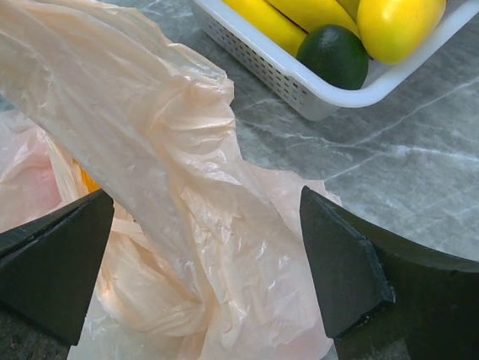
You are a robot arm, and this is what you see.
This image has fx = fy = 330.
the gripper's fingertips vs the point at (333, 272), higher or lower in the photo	higher
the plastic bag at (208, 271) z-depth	17.0 centimeters
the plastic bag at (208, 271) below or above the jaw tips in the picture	below
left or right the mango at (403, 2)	right
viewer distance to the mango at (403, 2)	23.2 centimeters
